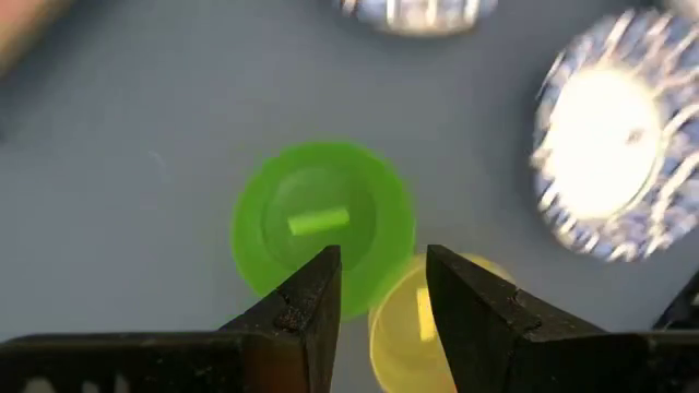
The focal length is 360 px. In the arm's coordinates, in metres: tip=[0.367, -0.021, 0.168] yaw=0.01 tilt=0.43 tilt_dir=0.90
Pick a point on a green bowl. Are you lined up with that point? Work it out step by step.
Green bowl: at (323, 198)
Spot straight below the gripper: (305, 221)
Error right in the image ≈ 0.014 m
Error up in the image ≈ 0.018 m
Image right, in the arm's axes = (cos(yaw), sin(yaw)) = (cos(0.01), sin(0.01)) = (1.000, 0.010)
Image up, in the arm's axes = (-sin(yaw), cos(yaw)) = (-0.010, 1.000)
Move = error right * image right + error up * image up = 0.014 * (1.000, 0.010) + 0.018 * (-0.010, 1.000) = (0.014, 0.018) m
Goal = tip + move = (0.367, -0.021) + (0.014, 0.018) = (0.381, -0.003) m
Distance to move = sqrt(0.014^2 + 0.018^2) = 0.023 m
Lined up (within 0.02 m)? 0.023 >= 0.02, so no
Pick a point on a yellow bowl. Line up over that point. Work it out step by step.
Yellow bowl: at (409, 359)
Spot straight below the gripper: (305, 221)
Error right in the image ≈ 0.089 m
Error up in the image ≈ -0.122 m
Image right, in the arm's axes = (cos(yaw), sin(yaw)) = (cos(0.01), sin(0.01)) = (1.000, 0.010)
Image up, in the arm's axes = (-sin(yaw), cos(yaw)) = (-0.010, 1.000)
Move = error right * image right + error up * image up = 0.089 * (1.000, 0.010) + (-0.122) * (-0.010, 1.000) = (0.090, -0.121) m
Goal = tip + move = (0.367, -0.021) + (0.090, -0.121) = (0.457, -0.142) m
Distance to move = sqrt(0.090^2 + (-0.121)^2) = 0.151 m
Already lined up (within 0.02 m)? 0.151 >= 0.02, so no
